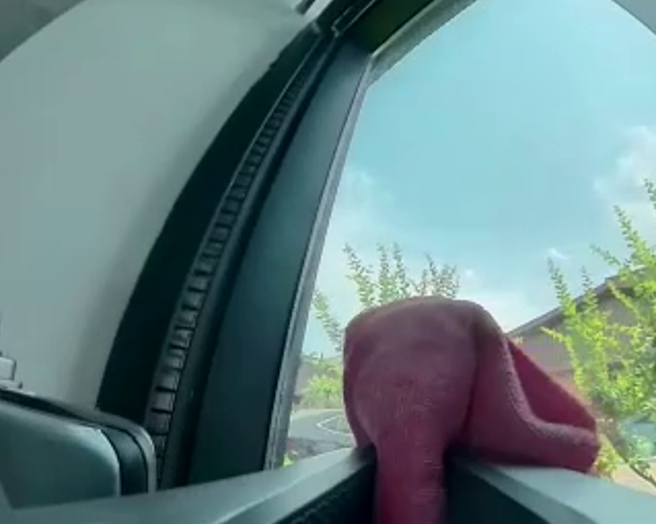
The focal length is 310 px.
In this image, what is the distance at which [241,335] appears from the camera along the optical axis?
0.244 meters

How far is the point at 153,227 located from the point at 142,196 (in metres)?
0.031

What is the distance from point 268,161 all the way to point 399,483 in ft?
0.995

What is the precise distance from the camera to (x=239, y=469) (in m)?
0.202

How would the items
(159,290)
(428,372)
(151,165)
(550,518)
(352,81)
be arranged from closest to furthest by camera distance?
(550,518), (428,372), (159,290), (151,165), (352,81)

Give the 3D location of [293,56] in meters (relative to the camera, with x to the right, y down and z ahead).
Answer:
(-0.065, -0.301, 0.438)

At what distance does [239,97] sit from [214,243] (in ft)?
0.724

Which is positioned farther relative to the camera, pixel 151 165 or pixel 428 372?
pixel 151 165

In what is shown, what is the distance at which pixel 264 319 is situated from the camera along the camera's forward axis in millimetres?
259

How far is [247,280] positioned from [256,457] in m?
0.137

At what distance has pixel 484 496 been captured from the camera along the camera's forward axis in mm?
62

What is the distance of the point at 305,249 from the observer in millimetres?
308

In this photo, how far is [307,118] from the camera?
37.3 cm

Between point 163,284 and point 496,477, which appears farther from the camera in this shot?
point 163,284

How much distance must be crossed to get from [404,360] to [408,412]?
18mm

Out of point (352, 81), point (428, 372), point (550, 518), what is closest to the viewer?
point (550, 518)

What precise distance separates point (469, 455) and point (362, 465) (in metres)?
0.034

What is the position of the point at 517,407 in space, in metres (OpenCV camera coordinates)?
(0.057, 0.046, 0.078)

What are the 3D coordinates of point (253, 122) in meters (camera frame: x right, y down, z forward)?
(-0.086, -0.153, 0.345)

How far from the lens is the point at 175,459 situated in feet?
0.610

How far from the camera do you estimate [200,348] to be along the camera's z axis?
0.225 meters

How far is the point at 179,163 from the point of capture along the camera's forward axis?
0.311 meters
